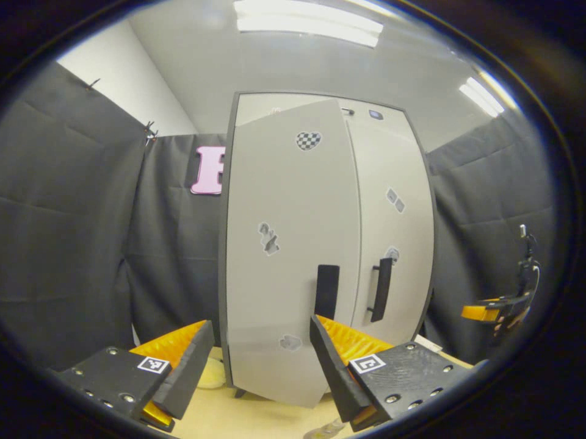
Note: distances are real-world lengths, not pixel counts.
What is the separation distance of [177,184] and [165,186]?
7.4 cm

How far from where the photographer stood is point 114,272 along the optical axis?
57.2cm

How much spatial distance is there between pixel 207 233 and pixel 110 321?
0.709m

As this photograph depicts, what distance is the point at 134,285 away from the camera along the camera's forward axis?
673mm

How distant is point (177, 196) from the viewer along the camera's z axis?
2.816 feet

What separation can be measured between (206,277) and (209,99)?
2.264 meters

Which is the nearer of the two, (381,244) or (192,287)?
(381,244)

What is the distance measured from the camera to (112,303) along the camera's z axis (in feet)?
1.642

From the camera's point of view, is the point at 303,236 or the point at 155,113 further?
the point at 155,113

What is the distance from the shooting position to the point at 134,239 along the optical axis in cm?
72.9

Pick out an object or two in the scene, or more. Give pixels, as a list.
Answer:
- cabinet (325,244)

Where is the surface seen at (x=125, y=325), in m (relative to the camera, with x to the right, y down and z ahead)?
(-0.757, 0.580, 0.525)

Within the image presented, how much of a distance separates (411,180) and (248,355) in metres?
0.590

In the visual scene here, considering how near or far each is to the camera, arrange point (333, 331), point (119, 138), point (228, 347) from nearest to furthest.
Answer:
point (333, 331) < point (228, 347) < point (119, 138)

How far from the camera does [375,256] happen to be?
0.341 m

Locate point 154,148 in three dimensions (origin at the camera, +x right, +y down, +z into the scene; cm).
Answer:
(-80.7, -50.1, 87.9)

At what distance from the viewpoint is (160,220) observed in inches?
31.57

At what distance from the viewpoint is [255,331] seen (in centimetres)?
33.9
